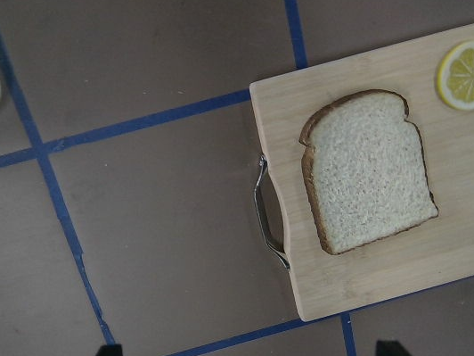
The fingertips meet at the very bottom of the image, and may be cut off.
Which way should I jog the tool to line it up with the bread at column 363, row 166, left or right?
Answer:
Right
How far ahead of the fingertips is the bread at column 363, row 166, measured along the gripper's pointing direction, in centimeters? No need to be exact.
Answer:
21 cm
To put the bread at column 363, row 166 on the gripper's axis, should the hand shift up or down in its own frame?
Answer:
Up
